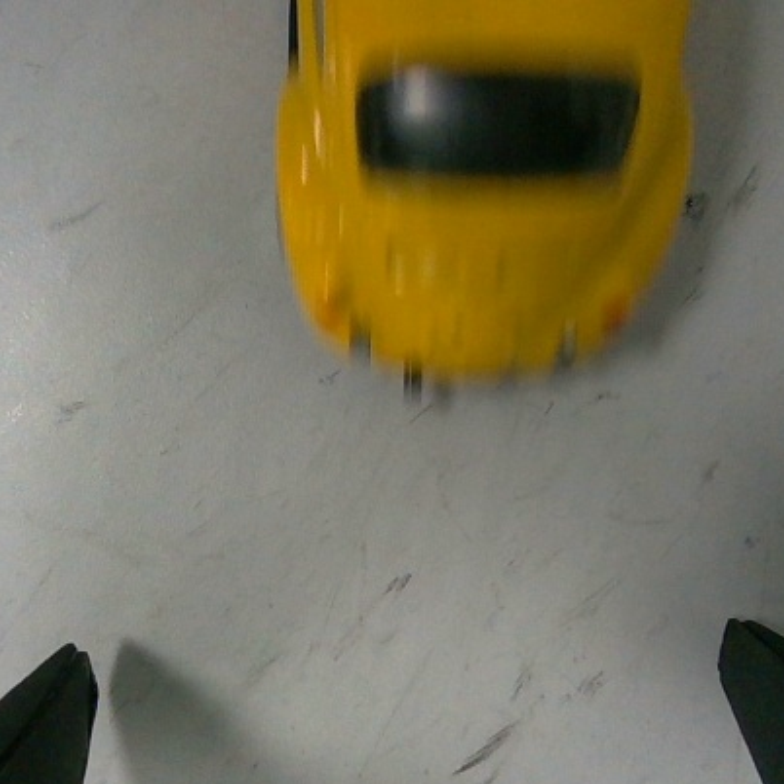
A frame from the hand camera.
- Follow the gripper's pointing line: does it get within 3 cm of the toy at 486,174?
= No.
